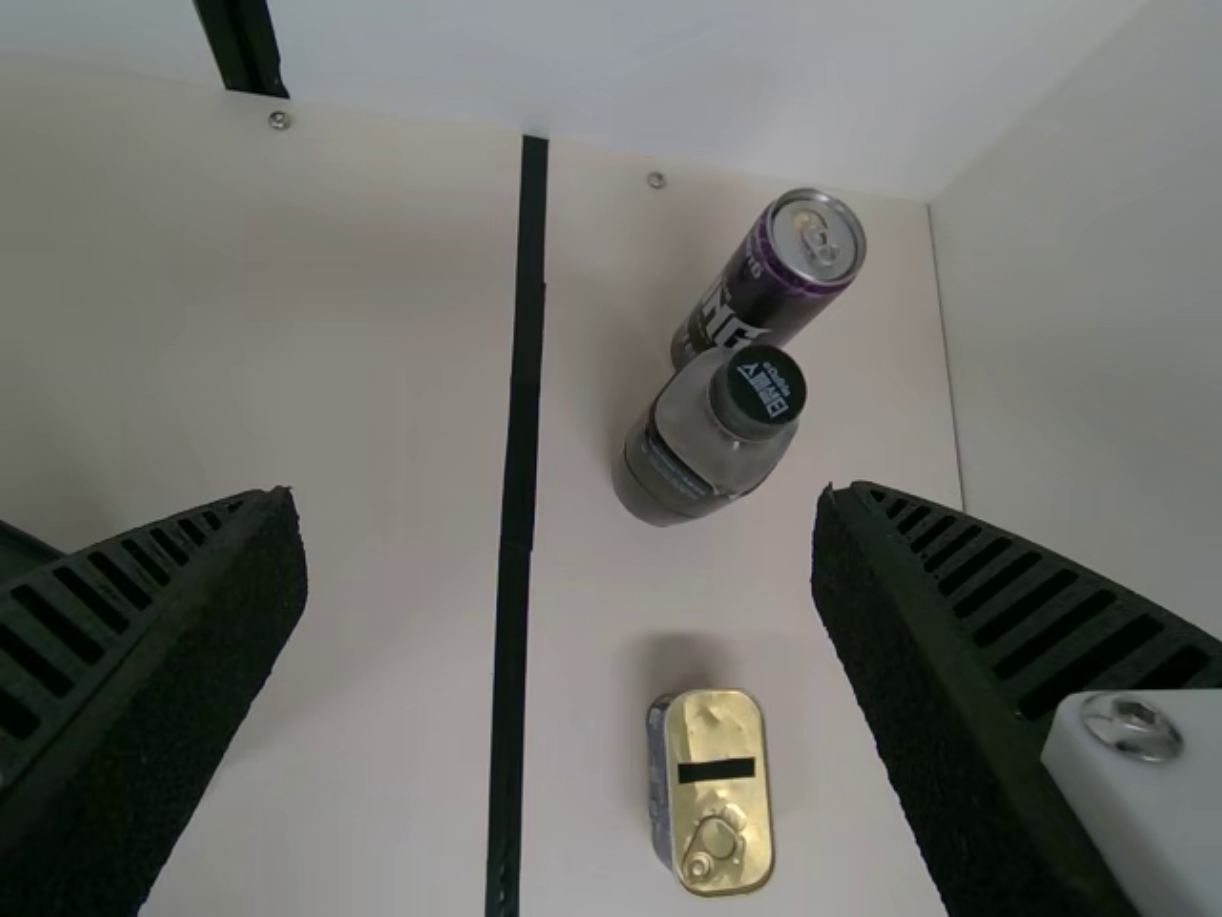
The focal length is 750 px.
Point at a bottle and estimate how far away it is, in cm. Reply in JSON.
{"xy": [707, 446], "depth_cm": 34.8}
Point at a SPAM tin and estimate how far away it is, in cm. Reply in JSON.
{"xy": [718, 789], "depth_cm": 39.0}
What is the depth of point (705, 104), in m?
0.50
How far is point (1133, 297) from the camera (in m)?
0.41
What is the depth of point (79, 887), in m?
0.06
